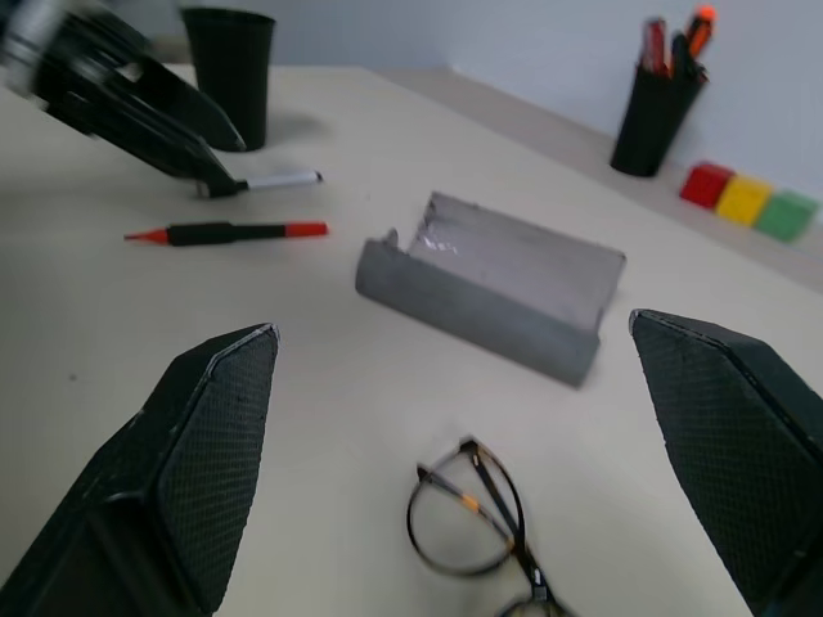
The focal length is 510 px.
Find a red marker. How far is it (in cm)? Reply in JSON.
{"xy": [198, 234], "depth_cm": 34.7}
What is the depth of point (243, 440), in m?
0.081
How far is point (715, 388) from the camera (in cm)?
7.3
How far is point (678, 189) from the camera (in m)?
0.608
